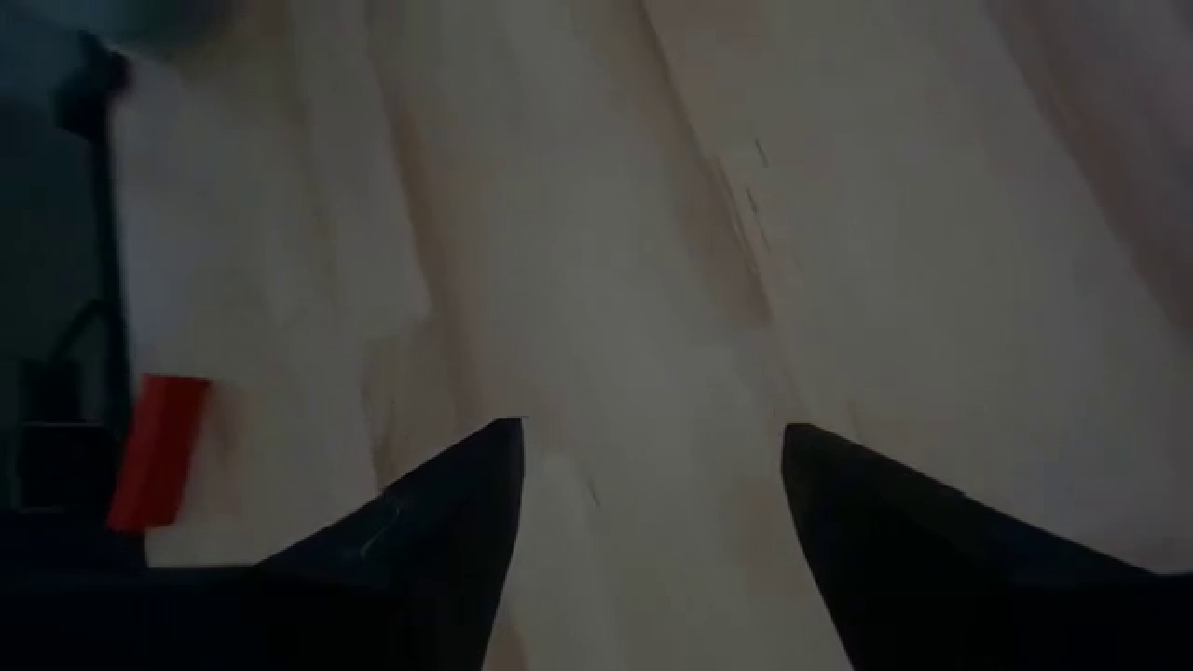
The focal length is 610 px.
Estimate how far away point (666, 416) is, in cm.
23.2
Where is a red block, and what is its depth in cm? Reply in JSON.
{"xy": [168, 416], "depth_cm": 29.9}
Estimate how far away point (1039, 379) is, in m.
0.194
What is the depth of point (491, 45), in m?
0.292
